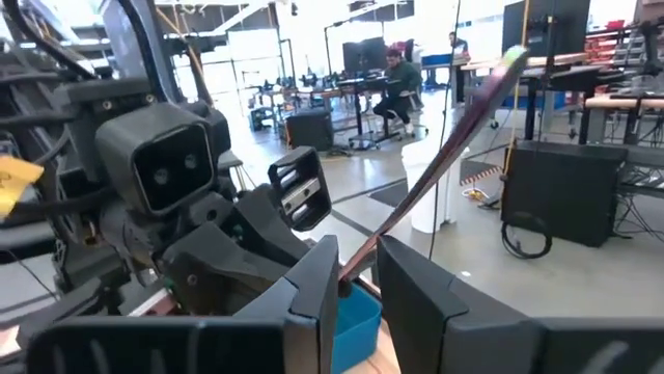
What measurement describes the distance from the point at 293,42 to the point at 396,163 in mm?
2677

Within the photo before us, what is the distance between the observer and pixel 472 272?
192.6 cm

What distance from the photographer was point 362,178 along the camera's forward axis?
3.57 m

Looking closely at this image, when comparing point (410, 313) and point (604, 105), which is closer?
point (410, 313)

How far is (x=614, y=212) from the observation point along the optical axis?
6.383ft

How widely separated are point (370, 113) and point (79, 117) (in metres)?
4.93

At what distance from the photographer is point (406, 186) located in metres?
3.22

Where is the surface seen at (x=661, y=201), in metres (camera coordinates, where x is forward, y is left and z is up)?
(2.219, -2.210, -0.079)

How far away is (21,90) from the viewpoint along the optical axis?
1.032 ft

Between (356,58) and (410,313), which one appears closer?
(410,313)

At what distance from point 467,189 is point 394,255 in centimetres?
310.6

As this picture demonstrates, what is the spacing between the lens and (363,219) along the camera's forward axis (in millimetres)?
2699

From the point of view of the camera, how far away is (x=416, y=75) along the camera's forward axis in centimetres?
438.3

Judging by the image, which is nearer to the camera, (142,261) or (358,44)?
(142,261)

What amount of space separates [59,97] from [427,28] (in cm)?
532.5

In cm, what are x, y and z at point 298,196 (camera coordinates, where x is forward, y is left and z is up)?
(23.4, 2.2, -0.5)

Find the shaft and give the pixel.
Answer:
(455,135)

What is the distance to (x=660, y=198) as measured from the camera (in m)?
2.22
